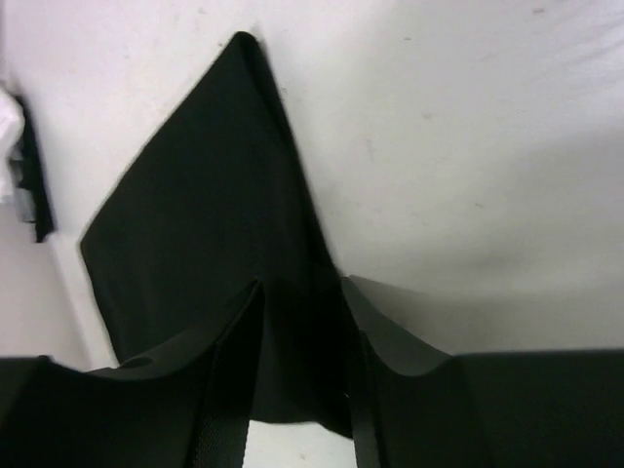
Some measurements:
Question: Give me the range from the camera to pixel 448,311. Tell me briefly.
Answer: Roughly 4.8 in.

Question: distance from camera to pixel 543,30? Tell me briefly.
Answer: 3.3 in or so.

Question: Report the depth value at pixel 226,266. Answer in a sentence.
Answer: It's about 7.7 in away.

Question: Give the depth of pixel 292,406 relative to the camera. Answer in a sentence.
Answer: Pixel 292,406 sits about 6.7 in away.

Question: Range to pixel 529,298? Answer in a sentence.
Answer: Its depth is about 4.0 in.

Question: depth of pixel 111,112
Answer in a sentence.
Answer: I'd estimate 11.7 in.

Question: what depth is pixel 502,220 at
Tell me briefly.
Answer: Maybe 4.0 in.

